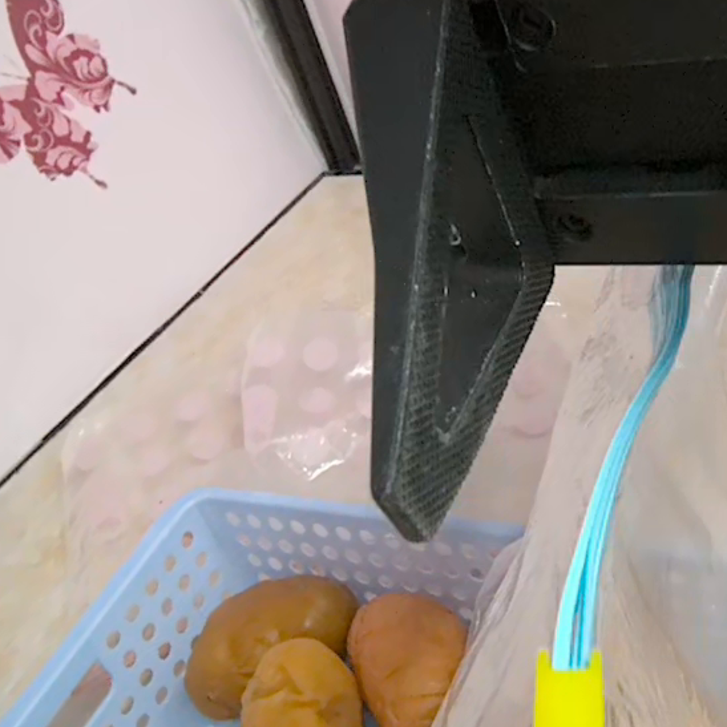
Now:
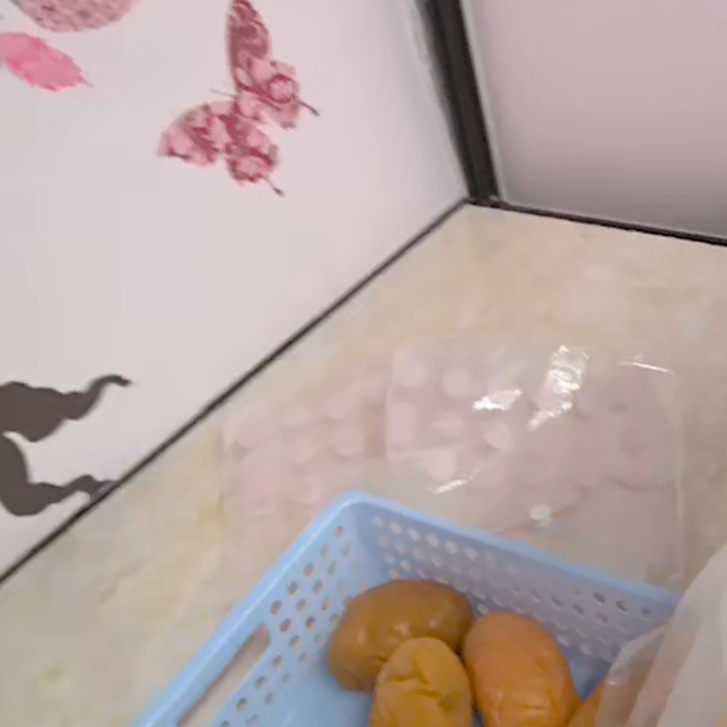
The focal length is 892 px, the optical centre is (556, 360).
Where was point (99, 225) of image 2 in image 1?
out of view
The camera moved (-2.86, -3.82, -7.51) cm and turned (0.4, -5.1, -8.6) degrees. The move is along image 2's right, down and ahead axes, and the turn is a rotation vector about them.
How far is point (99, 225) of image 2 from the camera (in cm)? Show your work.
Same point in image 1: out of view, so can't triangulate
Depth ≈ 76.9 cm
